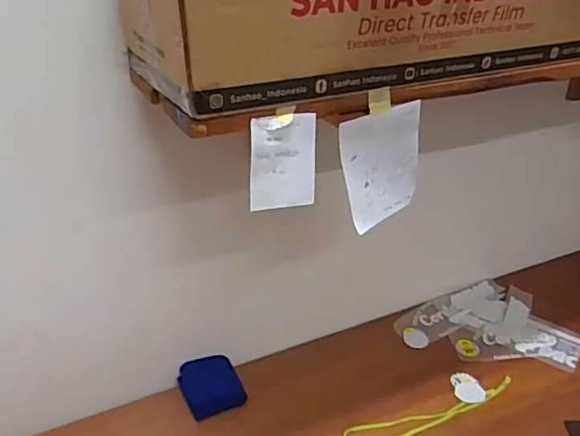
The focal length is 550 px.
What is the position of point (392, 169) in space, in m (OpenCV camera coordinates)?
(0.131, -0.062, 0.698)

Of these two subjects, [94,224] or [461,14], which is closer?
[461,14]

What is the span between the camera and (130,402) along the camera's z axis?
3.613 feet

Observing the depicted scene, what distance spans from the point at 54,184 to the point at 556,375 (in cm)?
106.0

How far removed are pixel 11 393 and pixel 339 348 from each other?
0.658 meters

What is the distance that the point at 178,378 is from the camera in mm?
1104

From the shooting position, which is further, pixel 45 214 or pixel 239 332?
pixel 239 332

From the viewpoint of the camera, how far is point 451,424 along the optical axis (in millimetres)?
1030

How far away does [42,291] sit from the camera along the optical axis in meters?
1.012

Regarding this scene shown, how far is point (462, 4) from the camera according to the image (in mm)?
639

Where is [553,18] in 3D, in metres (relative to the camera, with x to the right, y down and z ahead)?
(0.343, -0.260, 0.712)

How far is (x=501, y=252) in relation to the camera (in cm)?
142.4

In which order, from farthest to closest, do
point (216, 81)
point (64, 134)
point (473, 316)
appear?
point (473, 316), point (64, 134), point (216, 81)

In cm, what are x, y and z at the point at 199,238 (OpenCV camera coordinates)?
(-18.8, 4.3, 114.6)

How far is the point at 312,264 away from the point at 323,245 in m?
0.048

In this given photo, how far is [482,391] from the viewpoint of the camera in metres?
1.107

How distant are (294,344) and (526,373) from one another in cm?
49.2

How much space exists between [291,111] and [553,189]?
1.064m

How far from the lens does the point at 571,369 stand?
114.4cm

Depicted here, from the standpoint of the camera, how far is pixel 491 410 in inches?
41.84

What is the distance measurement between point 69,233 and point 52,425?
0.376m

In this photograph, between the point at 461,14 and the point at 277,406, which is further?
the point at 277,406

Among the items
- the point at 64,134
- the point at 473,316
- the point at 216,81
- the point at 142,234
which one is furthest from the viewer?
the point at 473,316
